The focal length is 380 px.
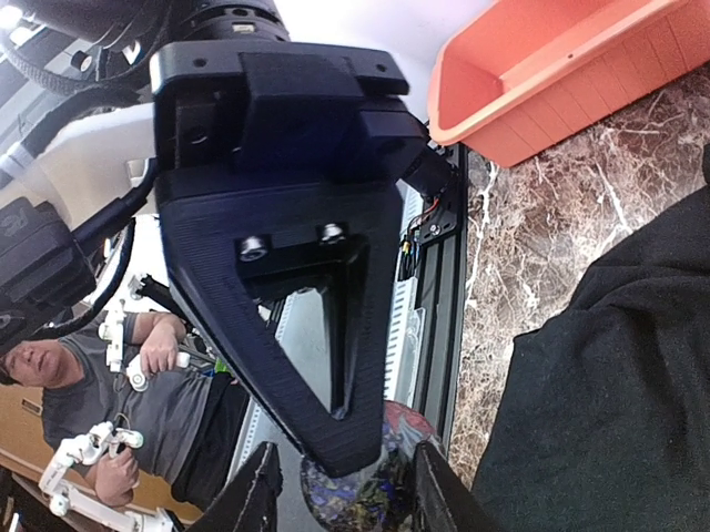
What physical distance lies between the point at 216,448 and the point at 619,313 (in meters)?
0.968

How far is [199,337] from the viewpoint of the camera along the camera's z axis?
103.9cm

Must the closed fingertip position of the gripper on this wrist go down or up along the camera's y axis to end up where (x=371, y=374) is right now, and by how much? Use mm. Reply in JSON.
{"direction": "up", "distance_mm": 24}

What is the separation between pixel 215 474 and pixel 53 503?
43.6 centimetres

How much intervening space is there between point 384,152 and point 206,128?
44 mm

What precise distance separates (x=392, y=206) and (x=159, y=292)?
1.068 meters

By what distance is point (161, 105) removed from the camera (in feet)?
0.237

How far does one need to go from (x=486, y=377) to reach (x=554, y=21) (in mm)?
504

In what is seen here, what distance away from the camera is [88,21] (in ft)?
0.290

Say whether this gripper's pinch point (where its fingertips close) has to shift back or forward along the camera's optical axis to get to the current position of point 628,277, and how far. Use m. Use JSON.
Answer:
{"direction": "forward", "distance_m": 0.126}

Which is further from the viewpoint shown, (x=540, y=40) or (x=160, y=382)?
(x=160, y=382)

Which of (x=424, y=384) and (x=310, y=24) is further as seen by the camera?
(x=310, y=24)

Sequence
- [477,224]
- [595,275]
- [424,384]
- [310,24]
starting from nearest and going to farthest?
[595,275], [424,384], [477,224], [310,24]

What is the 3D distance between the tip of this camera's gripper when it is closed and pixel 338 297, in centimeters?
4.8

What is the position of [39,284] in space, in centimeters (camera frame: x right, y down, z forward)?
(-7.5, 0.4, 7.3)

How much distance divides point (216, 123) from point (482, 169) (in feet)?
1.516

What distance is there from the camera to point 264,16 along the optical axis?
0.404 ft

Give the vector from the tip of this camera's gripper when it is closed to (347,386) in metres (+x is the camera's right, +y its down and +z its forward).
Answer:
(0.000, -0.021, 0.003)

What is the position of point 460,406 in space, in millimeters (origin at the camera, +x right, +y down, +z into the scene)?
(111, 133, 334)

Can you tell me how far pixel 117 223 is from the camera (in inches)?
3.76

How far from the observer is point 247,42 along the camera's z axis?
7.5 cm

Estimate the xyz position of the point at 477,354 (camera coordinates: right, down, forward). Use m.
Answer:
(0.130, 0.085, 0.349)

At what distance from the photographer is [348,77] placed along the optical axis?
3.21 inches

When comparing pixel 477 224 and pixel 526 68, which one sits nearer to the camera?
pixel 477 224

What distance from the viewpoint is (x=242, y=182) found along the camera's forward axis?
0.090 m

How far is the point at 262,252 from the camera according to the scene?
0.091 meters

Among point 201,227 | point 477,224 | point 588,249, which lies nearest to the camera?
point 201,227
